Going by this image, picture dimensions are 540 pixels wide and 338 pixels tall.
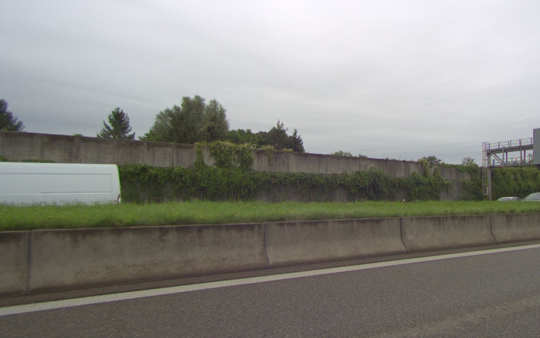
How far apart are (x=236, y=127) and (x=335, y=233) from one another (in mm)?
52202

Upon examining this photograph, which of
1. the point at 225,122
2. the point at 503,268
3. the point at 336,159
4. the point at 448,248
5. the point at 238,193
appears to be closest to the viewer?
the point at 503,268

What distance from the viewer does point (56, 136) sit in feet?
102

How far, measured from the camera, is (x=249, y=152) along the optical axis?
3756 centimetres

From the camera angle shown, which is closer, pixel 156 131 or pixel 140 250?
pixel 140 250

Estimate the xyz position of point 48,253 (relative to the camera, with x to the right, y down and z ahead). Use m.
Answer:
(-3.08, 1.14, 5.25)

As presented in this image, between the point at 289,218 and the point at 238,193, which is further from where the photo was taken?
the point at 238,193

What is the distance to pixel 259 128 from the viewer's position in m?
61.6

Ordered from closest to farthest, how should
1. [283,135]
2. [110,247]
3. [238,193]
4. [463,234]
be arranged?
[110,247]
[463,234]
[238,193]
[283,135]

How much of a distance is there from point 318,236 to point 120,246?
142 inches

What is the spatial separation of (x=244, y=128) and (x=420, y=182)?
2728 cm

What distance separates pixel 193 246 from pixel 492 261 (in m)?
5.90

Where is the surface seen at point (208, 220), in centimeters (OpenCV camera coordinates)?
(-108, 88, 640)

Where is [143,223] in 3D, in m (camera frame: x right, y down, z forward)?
(-2.02, 0.85, 5.90)

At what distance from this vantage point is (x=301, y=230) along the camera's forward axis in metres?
6.99

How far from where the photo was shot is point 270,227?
672 cm

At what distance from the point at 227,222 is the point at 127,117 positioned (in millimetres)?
45794

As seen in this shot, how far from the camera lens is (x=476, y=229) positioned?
935 centimetres

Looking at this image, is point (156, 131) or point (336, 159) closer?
point (336, 159)

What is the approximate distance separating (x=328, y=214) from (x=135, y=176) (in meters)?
9.36

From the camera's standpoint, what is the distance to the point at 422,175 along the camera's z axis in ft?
160

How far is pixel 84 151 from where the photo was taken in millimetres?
31986

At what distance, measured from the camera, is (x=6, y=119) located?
44.0 metres
